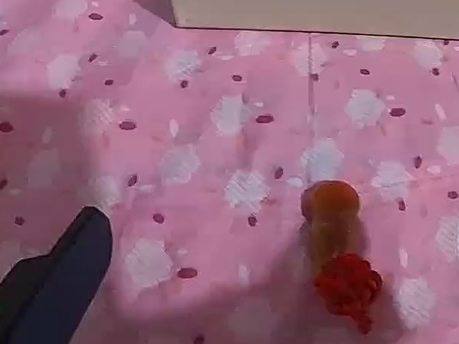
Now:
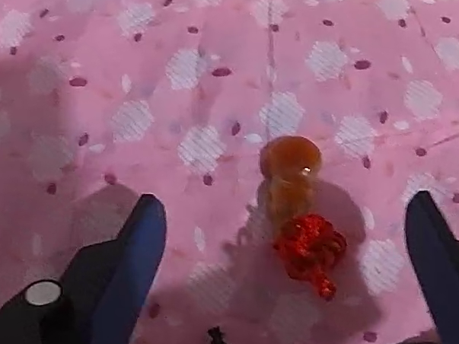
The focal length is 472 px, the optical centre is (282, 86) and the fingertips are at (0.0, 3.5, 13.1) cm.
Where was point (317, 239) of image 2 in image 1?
[355, 276]
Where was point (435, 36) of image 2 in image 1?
out of view
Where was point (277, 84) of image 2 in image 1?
[317, 131]
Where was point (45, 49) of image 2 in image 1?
[94, 93]
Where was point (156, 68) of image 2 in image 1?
[202, 114]
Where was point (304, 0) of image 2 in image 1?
[342, 49]
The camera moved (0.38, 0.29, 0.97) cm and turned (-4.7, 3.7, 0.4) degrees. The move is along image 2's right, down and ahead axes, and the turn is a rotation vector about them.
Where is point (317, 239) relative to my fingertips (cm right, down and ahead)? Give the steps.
Match in image 1: (355, 276)
Lens distortion: too large to triangulate
Depth by eye ≈ 12.5 cm
Right of the camera ≈ 1.0 cm
Down from the camera ≈ 4.2 cm
From the fingertips = (right, down, depth) - fingertips = (1.0, 4.2, 12.5) - (0.0, 3.5, 13.1) = (1.0, 0.7, -0.6) cm
Between the fingers? yes
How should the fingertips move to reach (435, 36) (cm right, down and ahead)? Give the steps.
Match in image 1: out of view, so can't triangulate
Depth by eye ≈ 18.5 cm
Right of the camera ≈ 6.2 cm
Down from the camera ≈ -2.0 cm
From the fingertips = (right, down, depth) - fingertips = (6.2, -2.0, 18.5) - (0.0, 3.5, 13.1) = (6.2, -5.5, 5.4) cm
Between the fingers? no
